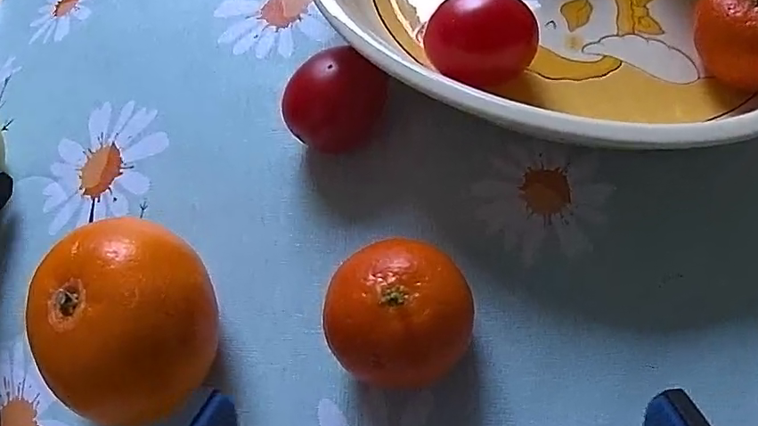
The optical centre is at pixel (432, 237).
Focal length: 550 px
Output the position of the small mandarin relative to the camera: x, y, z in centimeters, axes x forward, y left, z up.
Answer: (11.9, 0.8, -1.4)
